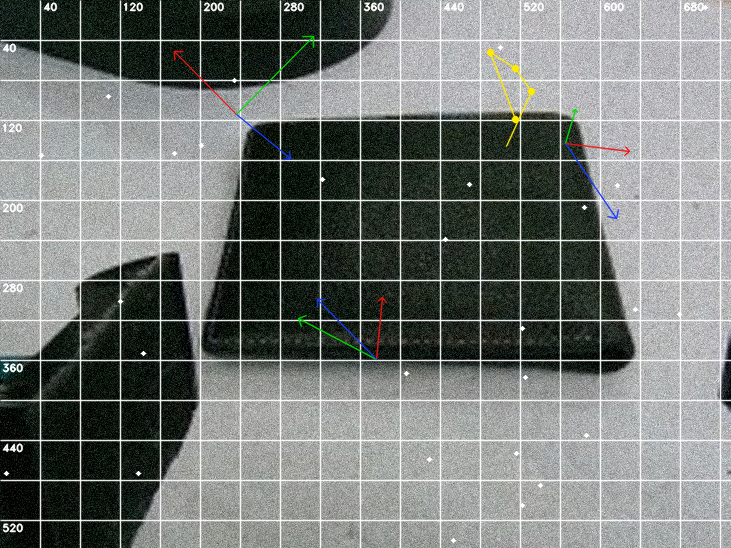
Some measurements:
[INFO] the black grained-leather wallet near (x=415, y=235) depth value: 202 mm
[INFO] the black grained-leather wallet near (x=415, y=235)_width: 111 mm
